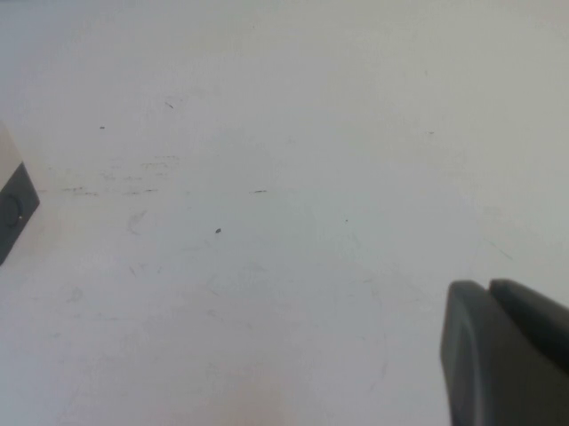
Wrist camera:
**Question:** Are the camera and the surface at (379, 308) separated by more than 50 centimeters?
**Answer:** No

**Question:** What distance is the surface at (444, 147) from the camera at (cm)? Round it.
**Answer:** 40

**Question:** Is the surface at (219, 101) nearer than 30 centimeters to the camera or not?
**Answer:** No

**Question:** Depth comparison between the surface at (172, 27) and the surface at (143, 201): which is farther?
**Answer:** surface at (172, 27)

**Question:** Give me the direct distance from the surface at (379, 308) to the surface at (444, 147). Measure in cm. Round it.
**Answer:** 17

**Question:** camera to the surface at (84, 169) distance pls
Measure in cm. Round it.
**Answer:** 42

